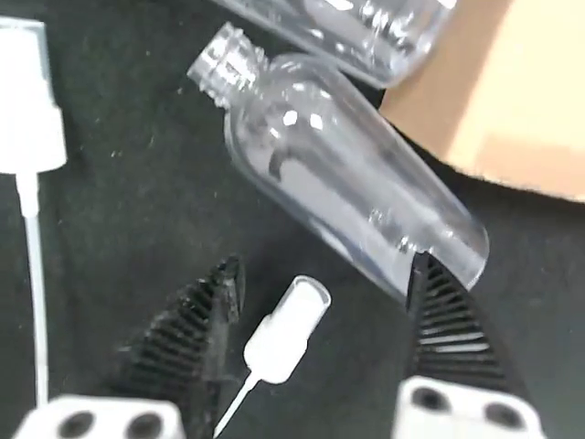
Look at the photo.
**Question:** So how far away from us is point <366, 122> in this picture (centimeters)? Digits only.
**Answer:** 14.9

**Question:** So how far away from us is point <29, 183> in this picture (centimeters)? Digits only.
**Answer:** 13.8

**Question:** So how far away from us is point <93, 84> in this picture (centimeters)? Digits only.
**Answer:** 13.5

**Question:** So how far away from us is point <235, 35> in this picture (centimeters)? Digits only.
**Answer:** 13.4

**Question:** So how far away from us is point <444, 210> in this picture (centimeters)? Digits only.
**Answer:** 17.3

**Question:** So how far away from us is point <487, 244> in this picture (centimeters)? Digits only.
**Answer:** 19.0

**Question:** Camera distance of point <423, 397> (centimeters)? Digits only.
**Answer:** 7.9

